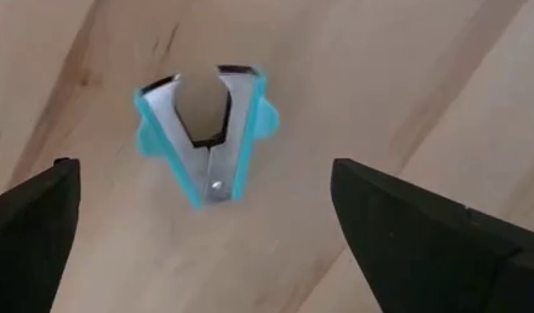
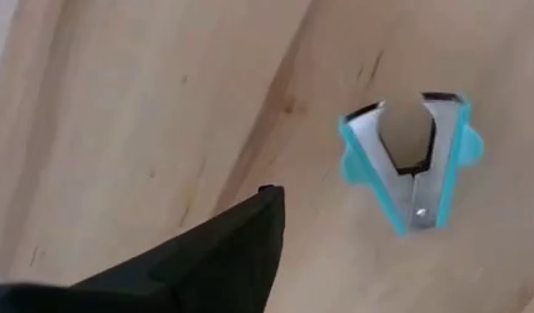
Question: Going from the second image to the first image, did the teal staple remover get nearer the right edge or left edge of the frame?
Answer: left edge

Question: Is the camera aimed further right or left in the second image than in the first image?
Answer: left

